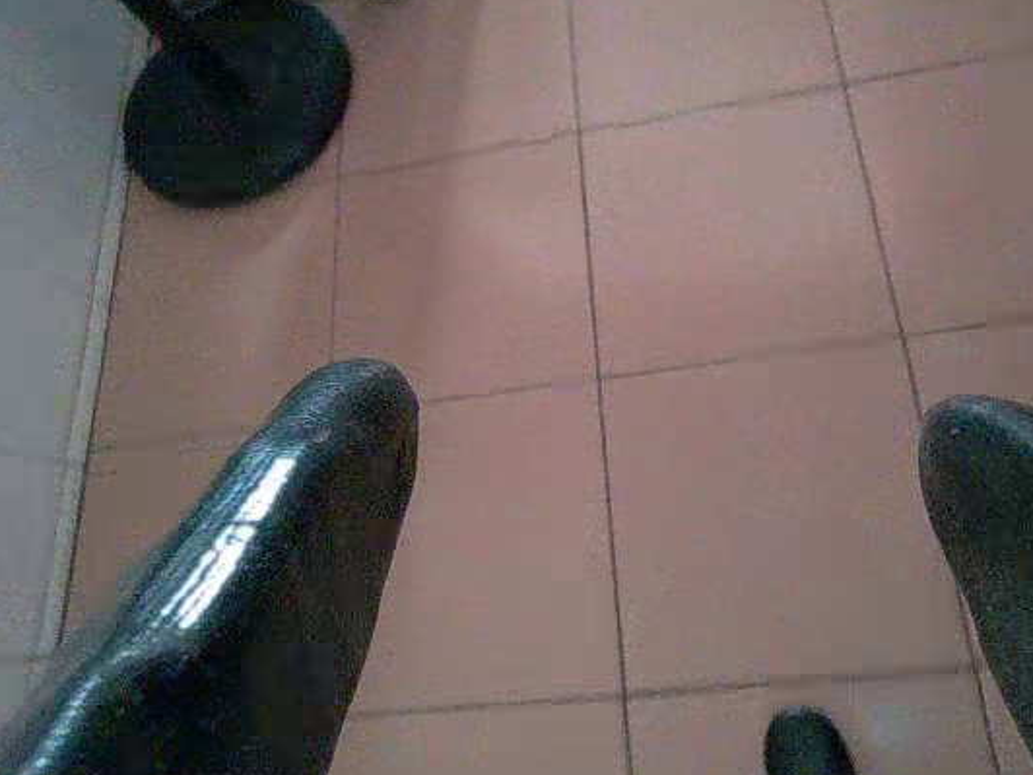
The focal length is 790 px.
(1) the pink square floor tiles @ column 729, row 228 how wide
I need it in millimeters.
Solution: 286 mm, roughly.
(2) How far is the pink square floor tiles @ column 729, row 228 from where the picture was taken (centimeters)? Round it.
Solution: Roughly 83 cm.
